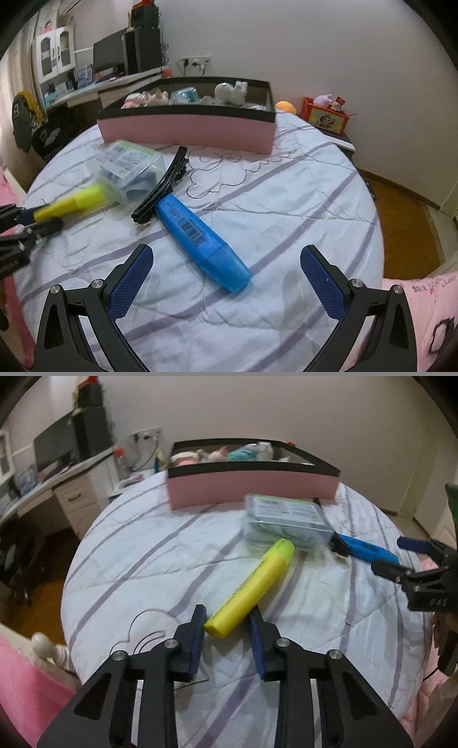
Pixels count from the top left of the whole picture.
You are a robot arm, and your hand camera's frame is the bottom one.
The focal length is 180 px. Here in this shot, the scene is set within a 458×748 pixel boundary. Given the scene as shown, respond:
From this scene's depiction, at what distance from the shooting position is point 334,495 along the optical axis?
0.25m

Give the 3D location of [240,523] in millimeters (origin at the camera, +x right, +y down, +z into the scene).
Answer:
(18, -46, 195)

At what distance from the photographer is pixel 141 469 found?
1.14 meters

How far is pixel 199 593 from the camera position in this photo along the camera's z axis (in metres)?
0.13

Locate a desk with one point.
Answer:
[72, 490]

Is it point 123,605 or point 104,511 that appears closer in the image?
point 123,605

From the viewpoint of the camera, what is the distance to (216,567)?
0.15m

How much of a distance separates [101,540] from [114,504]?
9.9cm

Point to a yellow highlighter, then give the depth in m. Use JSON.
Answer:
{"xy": [252, 582], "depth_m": 0.114}

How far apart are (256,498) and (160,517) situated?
11.8 cm

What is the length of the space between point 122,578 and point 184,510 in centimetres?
11.9

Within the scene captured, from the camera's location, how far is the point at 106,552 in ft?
0.53

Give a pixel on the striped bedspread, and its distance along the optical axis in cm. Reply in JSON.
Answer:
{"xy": [143, 554], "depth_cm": 16.0}

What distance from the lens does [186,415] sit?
90.7cm

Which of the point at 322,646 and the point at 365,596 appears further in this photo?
the point at 365,596

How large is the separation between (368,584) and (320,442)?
1677 mm

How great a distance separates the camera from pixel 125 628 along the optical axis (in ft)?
0.35

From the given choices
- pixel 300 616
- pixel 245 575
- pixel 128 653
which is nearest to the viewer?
pixel 128 653

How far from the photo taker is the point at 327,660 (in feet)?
0.20

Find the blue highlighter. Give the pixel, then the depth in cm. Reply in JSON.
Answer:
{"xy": [364, 549], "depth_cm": 15.6}

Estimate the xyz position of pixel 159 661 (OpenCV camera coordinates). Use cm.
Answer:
(-2.8, 4.2, 6.4)
